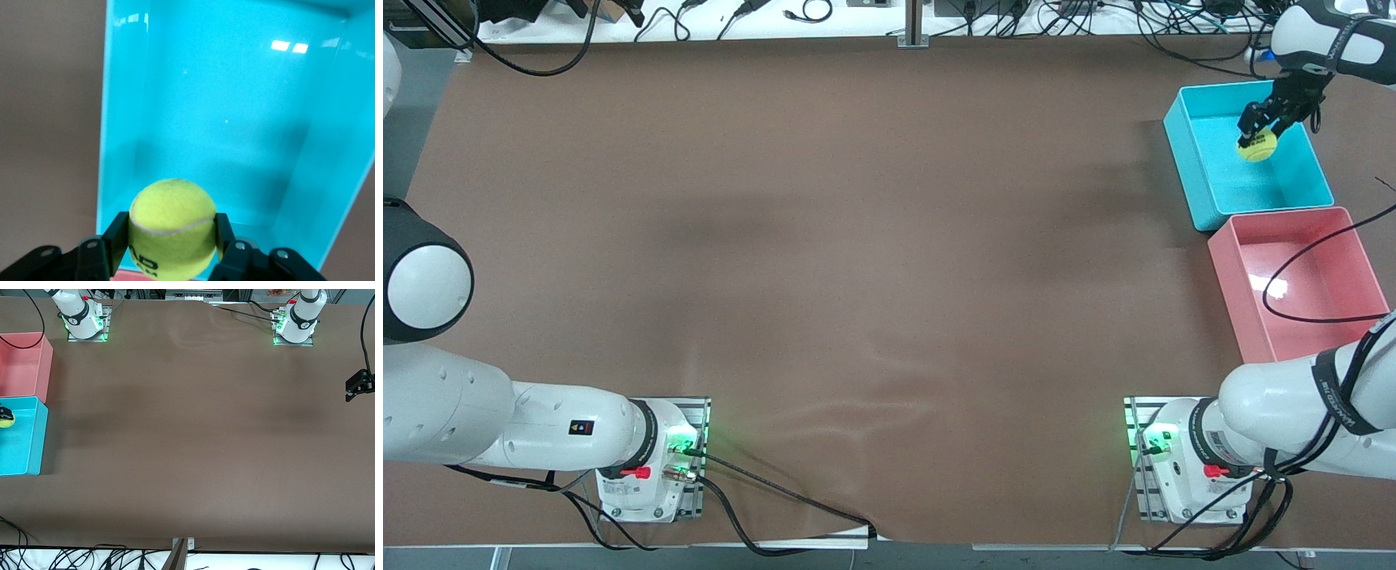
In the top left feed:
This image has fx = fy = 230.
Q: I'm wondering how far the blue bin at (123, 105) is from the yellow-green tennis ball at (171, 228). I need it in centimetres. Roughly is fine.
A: 14cm
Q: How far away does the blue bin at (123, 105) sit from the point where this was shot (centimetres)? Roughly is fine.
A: 23cm
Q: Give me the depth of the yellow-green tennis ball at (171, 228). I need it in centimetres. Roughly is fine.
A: 13cm
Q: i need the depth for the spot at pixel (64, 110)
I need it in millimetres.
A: 299mm
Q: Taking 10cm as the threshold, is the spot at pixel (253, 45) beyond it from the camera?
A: Yes
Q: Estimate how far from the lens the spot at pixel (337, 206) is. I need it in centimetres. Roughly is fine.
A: 22cm
